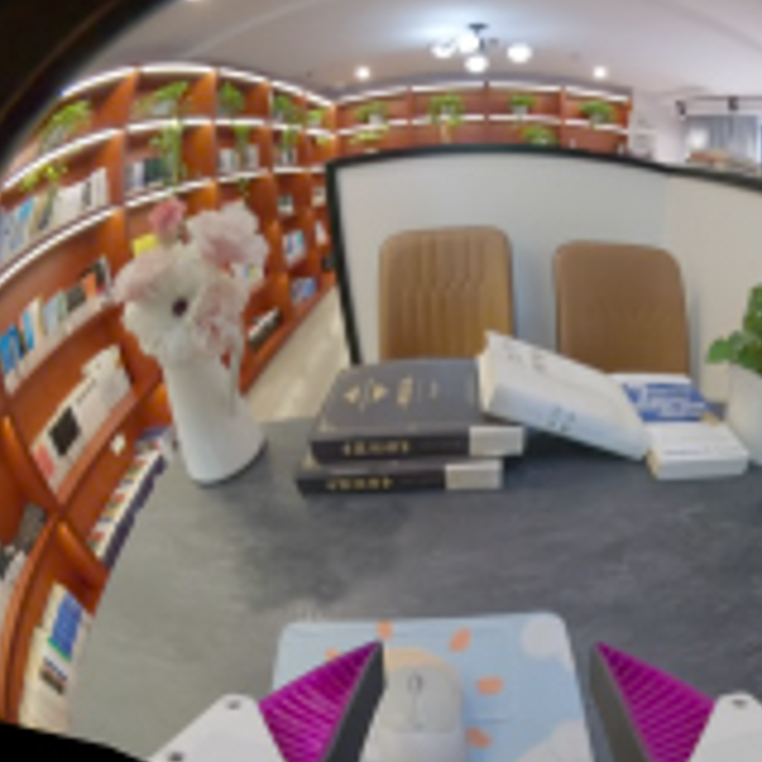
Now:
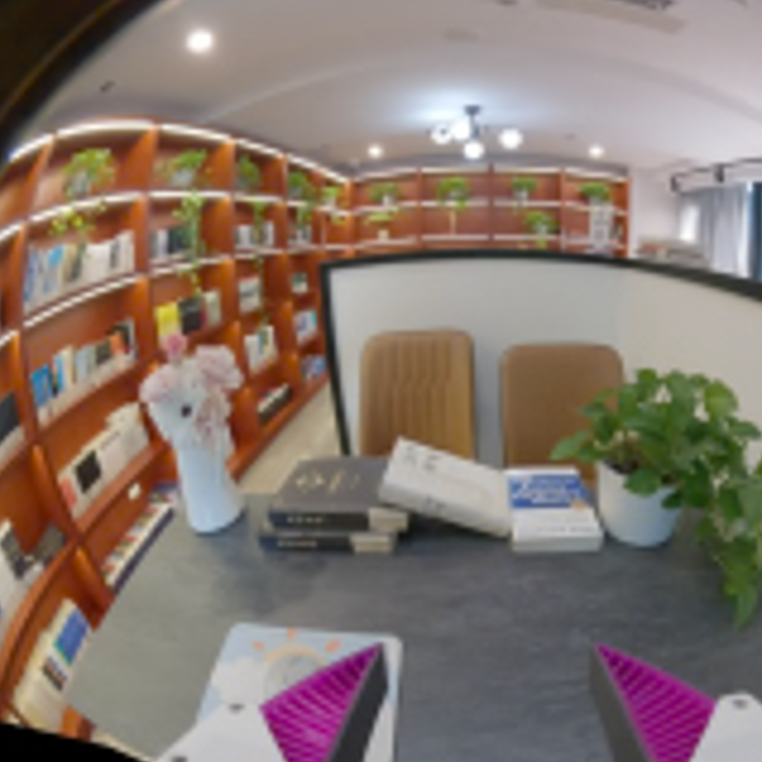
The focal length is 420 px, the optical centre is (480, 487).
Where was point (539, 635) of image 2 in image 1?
[722, 586]
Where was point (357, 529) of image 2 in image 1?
[451, 456]
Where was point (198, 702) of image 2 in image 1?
out of view
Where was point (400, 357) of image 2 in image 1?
[425, 257]
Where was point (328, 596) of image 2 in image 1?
[427, 560]
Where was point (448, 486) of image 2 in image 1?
[571, 393]
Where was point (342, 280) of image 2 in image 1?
[352, 178]
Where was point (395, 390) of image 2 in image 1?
[420, 295]
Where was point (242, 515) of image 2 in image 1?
[261, 451]
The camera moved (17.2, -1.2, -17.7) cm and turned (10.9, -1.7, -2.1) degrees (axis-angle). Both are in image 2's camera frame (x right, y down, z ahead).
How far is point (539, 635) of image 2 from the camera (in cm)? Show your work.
In image 1: (722, 586)
Lens distortion: too large to triangulate
Depth by eye ≈ 50.3 cm
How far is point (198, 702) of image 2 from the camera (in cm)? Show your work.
In image 1: out of view, so can't triangulate
Depth by eye ≈ 38.0 cm
